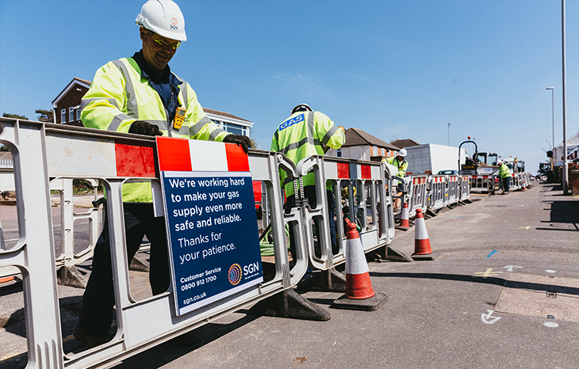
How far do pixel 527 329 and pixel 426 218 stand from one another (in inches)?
326

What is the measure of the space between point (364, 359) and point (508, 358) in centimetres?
89

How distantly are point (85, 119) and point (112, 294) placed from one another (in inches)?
45.2

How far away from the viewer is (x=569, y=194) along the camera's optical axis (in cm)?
1756

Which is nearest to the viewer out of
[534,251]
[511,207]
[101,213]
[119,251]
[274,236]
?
[119,251]

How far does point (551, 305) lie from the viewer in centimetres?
330

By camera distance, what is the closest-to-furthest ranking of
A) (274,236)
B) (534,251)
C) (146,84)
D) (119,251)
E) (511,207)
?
(119,251)
(146,84)
(274,236)
(534,251)
(511,207)

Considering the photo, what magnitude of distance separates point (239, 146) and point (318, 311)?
1.57 meters

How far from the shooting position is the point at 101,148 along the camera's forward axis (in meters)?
2.11

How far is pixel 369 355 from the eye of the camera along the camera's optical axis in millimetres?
2545

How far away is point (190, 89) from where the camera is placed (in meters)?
3.21

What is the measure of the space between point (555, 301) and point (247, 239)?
2.82 m

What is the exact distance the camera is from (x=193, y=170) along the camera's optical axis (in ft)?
8.41

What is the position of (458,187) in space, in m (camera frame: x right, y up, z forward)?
(6.63, -0.11, 14.88)

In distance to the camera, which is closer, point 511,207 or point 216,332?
point 216,332

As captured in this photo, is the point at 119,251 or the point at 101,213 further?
the point at 101,213

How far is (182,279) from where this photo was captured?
2406 millimetres

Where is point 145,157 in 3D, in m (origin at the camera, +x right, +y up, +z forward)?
(-0.88, 0.16, 2.33)

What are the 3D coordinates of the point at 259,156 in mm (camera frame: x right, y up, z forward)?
(-252, 238, 3217)

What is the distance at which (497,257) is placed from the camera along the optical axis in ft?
17.7

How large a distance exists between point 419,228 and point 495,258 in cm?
108

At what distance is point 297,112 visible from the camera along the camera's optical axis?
5004mm

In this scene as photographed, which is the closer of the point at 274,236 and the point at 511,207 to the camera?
the point at 274,236
